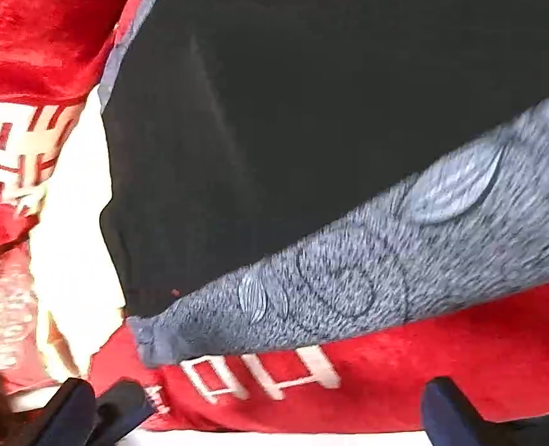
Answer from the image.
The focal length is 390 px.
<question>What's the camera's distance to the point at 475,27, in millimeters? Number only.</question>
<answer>125</answer>
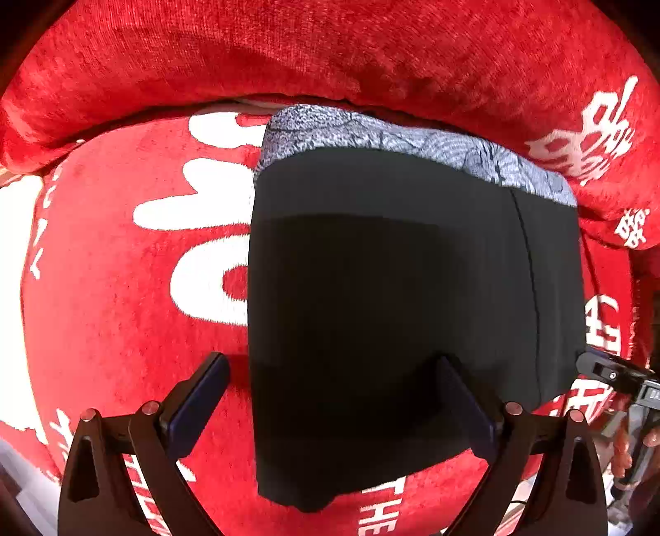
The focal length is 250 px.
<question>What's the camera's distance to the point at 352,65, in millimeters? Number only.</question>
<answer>122</answer>
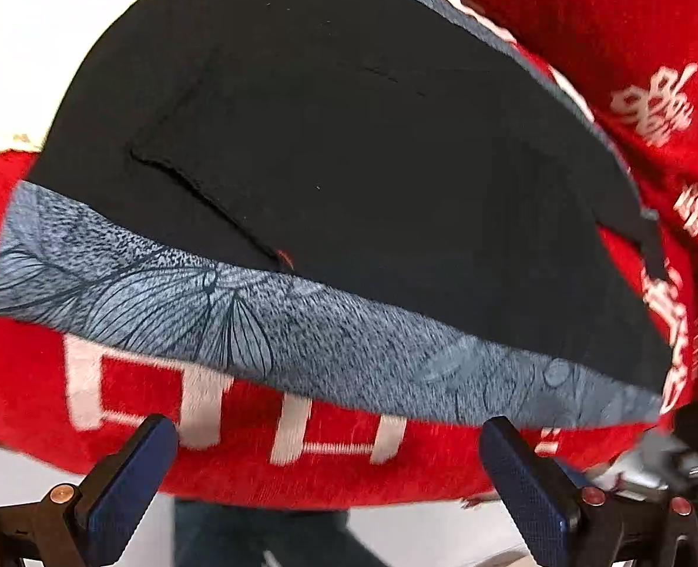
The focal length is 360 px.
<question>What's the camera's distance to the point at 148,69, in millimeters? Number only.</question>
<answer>139</answer>
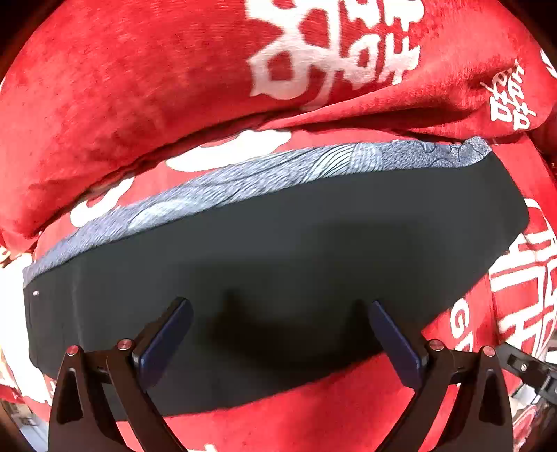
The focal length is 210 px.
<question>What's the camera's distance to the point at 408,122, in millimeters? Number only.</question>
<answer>173</answer>
